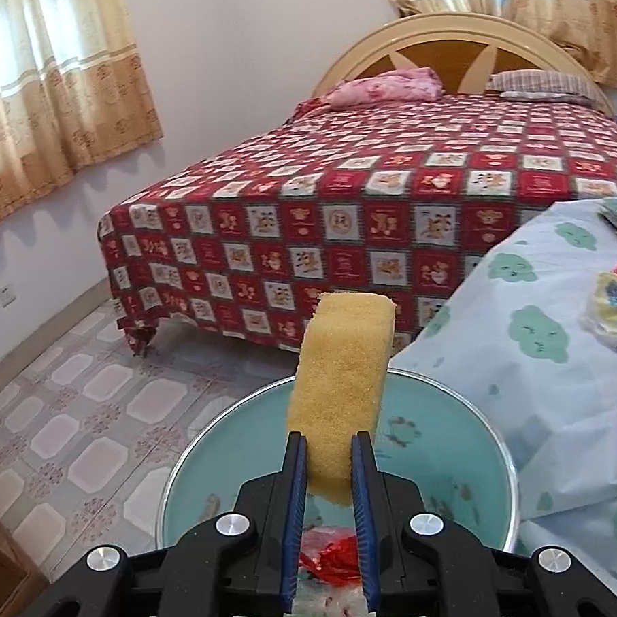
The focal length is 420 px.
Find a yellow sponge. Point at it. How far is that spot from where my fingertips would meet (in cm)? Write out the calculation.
Where the fingertips would meet: at (326, 451), depth ≈ 13.1 cm
Yellow sponge: at (351, 328), depth ≈ 14.4 cm
Forward = object depth - fingertip depth = 14.4 - 13.1 = 1.3 cm
Right of the fingertips ≈ 0.8 cm
Down from the fingertips ≈ -3.9 cm
Distance = √(forward² + right² + down²) = √(1.3² + 0.8² + (-3.9)²) = 4.2 cm
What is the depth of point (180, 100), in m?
2.222
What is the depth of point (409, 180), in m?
0.729
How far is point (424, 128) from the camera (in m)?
1.173
